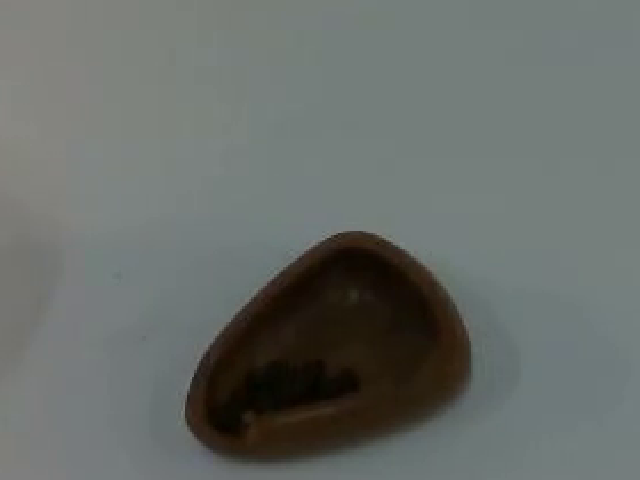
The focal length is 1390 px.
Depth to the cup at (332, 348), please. Maybe 47.3 centimeters.
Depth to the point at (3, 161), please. Maybe 56.9 centimeters.
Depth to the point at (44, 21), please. Maybe 62.2 centimeters.
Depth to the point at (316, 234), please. Maybe 52.0 centimeters.
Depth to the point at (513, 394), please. Maybe 46.1 centimeters.
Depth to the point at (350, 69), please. Maybe 57.6 centimeters.
